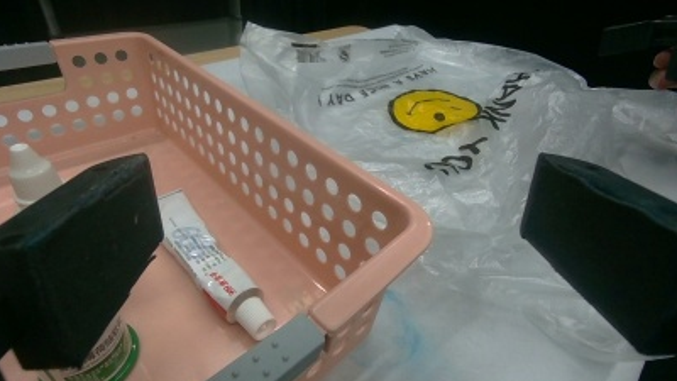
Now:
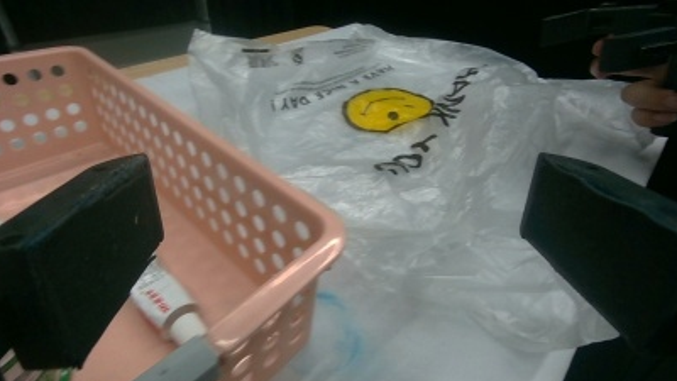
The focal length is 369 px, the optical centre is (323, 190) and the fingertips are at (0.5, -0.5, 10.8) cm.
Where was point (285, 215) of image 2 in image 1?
[361, 205]
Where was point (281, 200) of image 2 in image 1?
[359, 189]
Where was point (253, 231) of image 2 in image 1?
[319, 219]
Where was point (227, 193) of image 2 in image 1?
[294, 181]
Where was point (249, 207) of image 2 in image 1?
[319, 195]
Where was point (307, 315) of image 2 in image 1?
[375, 306]
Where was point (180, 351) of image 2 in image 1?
[285, 327]
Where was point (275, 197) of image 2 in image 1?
[351, 186]
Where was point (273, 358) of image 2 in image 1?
[341, 346]
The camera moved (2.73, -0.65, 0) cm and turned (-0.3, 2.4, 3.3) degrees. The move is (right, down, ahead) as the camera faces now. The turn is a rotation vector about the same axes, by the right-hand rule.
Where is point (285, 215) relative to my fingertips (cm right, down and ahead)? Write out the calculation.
In image 1: (361, 205)
Lens distortion: small
Corrected for the turn = (361, 205) rotated by (0.3, -2.4, -3.3) degrees = (346, 201)
Disparity in x = 346 - 285 = 61 px
Pixels from centre = 346 - 323 = 23 px
Depth = (focal length × move right - pixels from centre × move ahead) / disparity = (369 × 2.73 - 23 × 0) / 61 = (1007.37 - 0) / 61 = 1007.37 / 61 = 16.5 cm
Right of the camera = (x - centre x) × depth / focal length = (285 - 323) × 16.5 / 369 = -1.7 cm
Down from the camera = (y - centre y) × depth / focal length = (215 - 190) × 16.5 / 369 = 1.1 cm
From the fingertips = (right, down, depth) - fingertips = (-1.7, 1.1, 16.5) - (0.5, -0.5, 10.8) = (-2.2, 1.6, 5.7) cm
Between the fingers? no
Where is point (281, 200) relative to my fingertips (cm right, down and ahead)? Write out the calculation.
In image 1: (359, 189)
Lens distortion: small
Corrected for the turn = (359, 189) rotated by (0.3, -2.4, -3.3) degrees = (343, 185)
Disparity in x = 343 - 281 = 62 px
Pixels from centre = 343 - 323 = 20 px
Depth = (focal length × move right - pixels from centre × move ahead) / disparity = (369 × 2.73 - 20 × 0) / 62 = (1007.37 - 0) / 62 = 1007.37 / 62 = 16.2 cm
Right of the camera = (x - centre x) × depth / focal length = (281 - 323) × 16.2 / 369 = -1.8 cm
Down from the camera = (y - centre y) × depth / focal length = (200 - 190) × 16.2 / 369 = 0.4 cm
From the fingertips = (right, down, depth) - fingertips = (-1.8, 0.4, 16.2) - (0.5, -0.5, 10.8) = (-2.3, 0.9, 5.4) cm
Between the fingers? no
